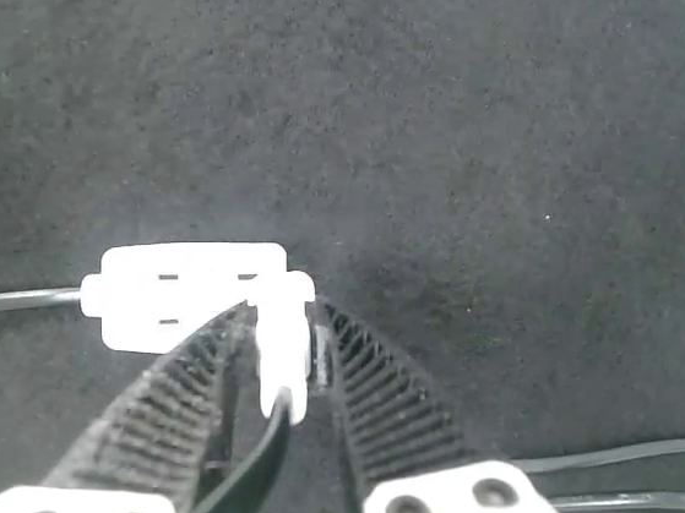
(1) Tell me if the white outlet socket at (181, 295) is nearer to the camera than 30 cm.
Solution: yes
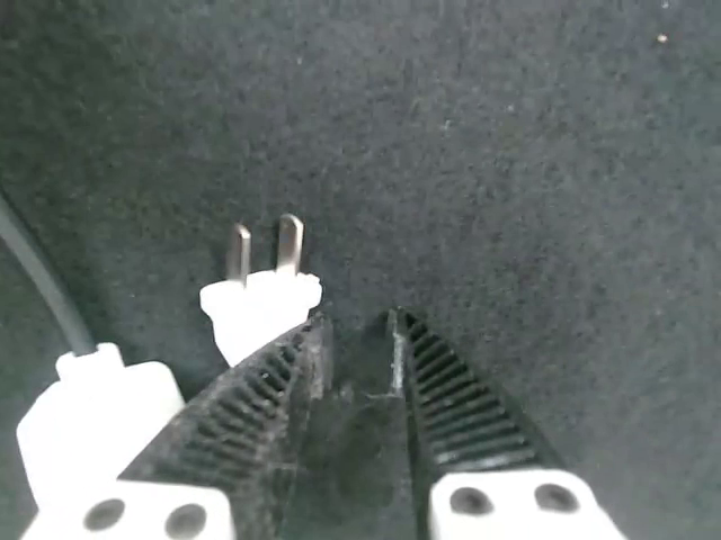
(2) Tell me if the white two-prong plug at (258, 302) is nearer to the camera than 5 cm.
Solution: no
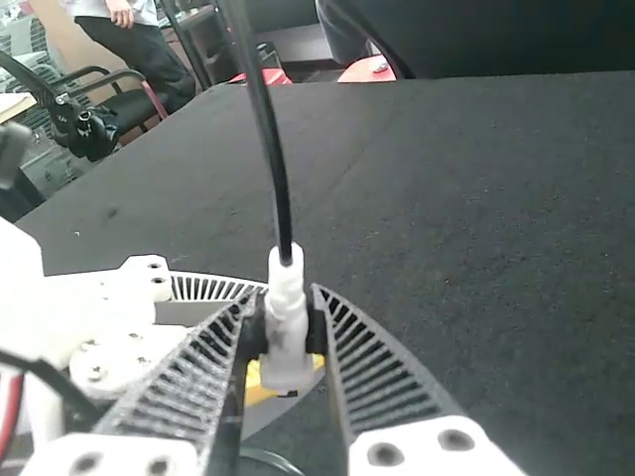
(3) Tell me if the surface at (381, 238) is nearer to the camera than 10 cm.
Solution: no
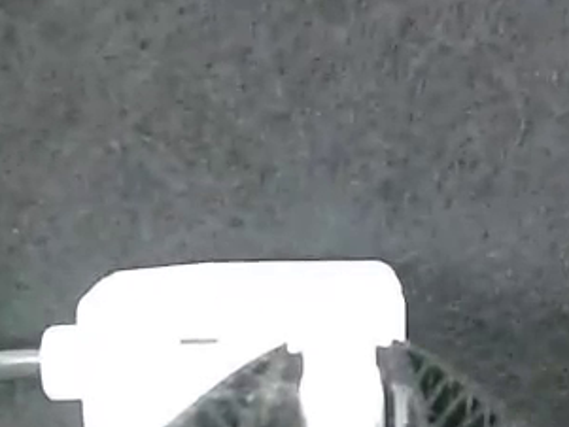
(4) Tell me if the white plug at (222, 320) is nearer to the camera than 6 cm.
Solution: no
